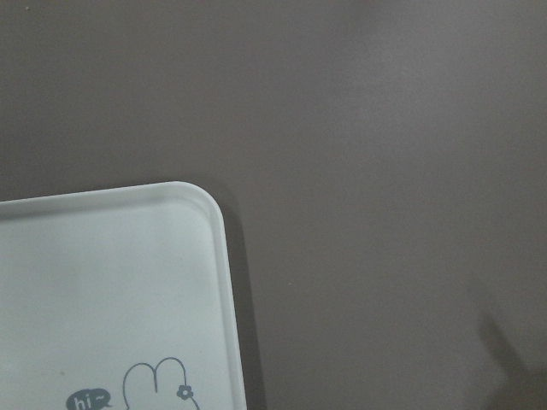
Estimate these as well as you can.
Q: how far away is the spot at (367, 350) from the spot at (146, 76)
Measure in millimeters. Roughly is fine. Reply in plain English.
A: approx 268 mm
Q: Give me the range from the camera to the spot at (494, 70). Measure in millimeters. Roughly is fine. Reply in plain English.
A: Looks like 342 mm.
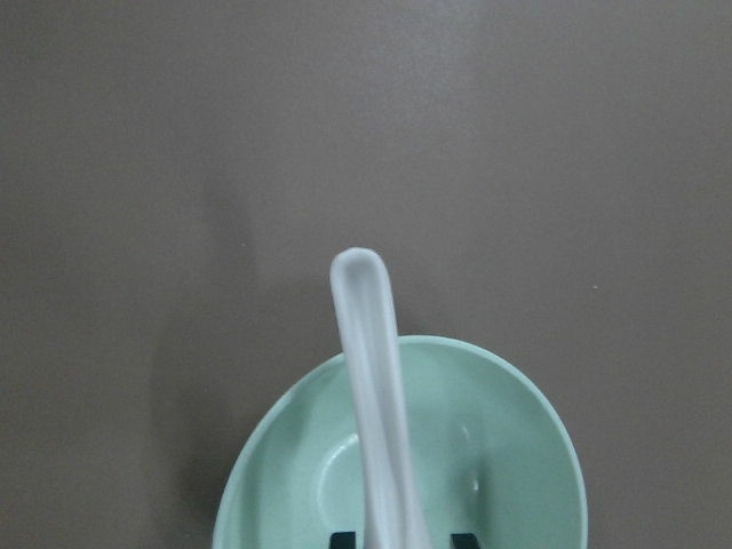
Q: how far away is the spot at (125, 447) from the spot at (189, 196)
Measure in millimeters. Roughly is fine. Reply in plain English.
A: approx 101 mm
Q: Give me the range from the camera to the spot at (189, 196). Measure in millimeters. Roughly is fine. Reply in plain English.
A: Looks like 218 mm.
